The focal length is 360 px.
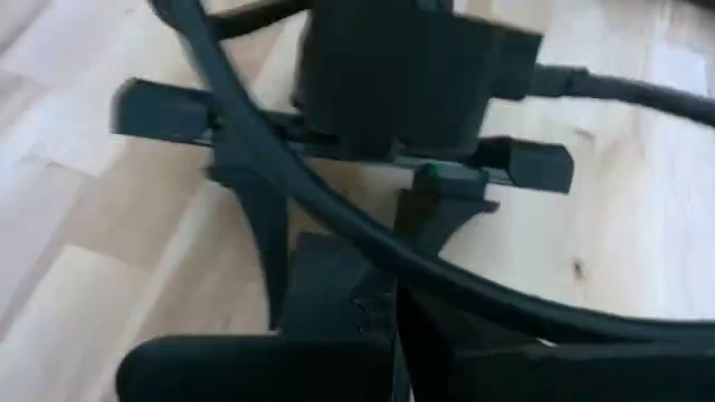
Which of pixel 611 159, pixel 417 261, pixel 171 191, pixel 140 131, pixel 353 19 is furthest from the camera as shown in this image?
pixel 611 159

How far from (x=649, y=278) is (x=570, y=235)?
0.057 metres

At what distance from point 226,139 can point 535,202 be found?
0.184 metres

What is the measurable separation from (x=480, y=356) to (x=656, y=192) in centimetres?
26.9

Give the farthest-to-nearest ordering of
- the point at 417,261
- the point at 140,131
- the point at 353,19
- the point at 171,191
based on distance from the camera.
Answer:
1. the point at 171,191
2. the point at 140,131
3. the point at 353,19
4. the point at 417,261

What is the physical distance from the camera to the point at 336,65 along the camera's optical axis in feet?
0.344

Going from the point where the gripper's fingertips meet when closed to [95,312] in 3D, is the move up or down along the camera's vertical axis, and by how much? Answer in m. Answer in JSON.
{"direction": "down", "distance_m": 0.033}

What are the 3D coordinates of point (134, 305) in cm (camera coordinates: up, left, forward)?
(-4.9, 10.9, 17.3)

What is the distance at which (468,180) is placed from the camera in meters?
0.161

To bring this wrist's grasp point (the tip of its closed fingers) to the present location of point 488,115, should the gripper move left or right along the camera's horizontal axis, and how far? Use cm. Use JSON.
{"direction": "right", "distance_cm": 7.6}

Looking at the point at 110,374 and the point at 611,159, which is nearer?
the point at 110,374

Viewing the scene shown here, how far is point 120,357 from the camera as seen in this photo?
16.4 centimetres

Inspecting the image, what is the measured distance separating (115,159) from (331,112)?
0.497 feet

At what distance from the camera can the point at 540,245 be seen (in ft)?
0.712

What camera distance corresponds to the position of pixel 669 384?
0.036 m

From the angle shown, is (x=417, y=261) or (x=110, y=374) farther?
(x=110, y=374)

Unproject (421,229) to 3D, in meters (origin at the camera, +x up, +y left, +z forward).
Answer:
(-0.012, -0.028, 0.166)

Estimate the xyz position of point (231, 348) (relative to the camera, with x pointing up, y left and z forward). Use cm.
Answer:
(-1.4, 1.2, 3.5)

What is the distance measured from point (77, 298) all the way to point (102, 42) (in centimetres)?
15.4

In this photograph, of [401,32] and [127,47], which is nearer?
[401,32]

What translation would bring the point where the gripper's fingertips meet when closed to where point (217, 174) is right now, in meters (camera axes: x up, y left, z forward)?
(0.030, 0.068, 0.036)

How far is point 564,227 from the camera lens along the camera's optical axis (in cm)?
22.4

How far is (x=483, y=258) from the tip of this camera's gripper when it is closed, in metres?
0.115

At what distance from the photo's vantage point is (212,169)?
0.145 m

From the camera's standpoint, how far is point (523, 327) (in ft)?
0.216

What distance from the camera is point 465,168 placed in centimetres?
16.4

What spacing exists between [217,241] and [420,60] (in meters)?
0.141
